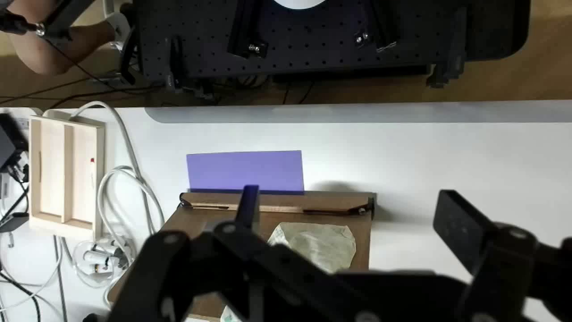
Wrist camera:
- camera range to the surface at 157,297: 82 mm.
- camera-to-surface at 82,265 distance: 829 mm.
- sensor-to-surface at 313,50 distance: 576 mm.
- spatial distance the surface at 82,265 to the surface at 355,106: 774 mm.
- the surface at 456,183 or the surface at 502,249 farther away: The surface at 456,183.
